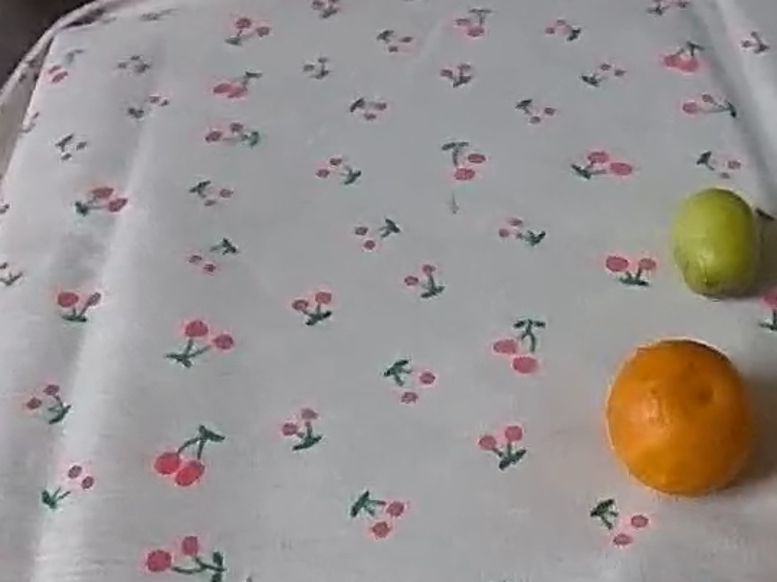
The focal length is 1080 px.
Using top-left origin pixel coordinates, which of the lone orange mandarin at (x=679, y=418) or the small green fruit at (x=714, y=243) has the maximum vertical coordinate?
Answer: The lone orange mandarin
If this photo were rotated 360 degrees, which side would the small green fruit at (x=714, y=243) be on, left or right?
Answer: Right
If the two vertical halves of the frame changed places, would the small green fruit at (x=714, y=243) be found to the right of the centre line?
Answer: No
